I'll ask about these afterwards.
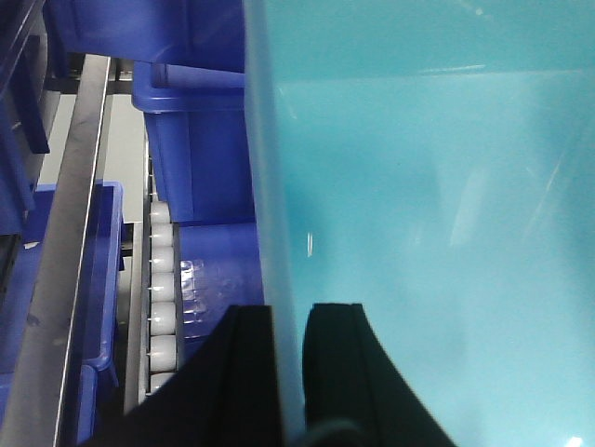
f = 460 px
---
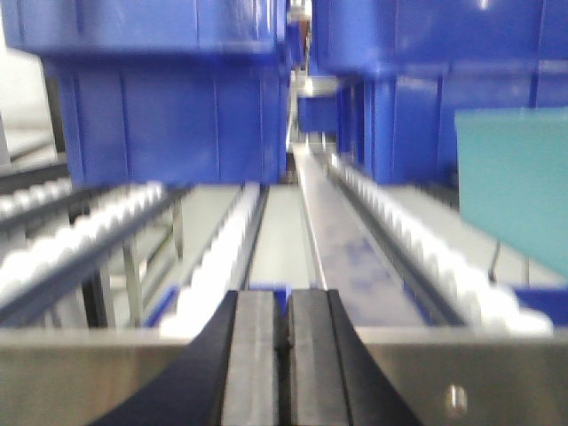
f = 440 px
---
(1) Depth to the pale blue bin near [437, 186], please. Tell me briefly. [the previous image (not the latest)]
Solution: Around 218 millimeters.
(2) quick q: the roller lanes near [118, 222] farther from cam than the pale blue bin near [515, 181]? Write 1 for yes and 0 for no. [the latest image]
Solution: 1
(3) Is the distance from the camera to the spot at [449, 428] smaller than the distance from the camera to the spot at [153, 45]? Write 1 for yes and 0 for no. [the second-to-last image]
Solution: 1
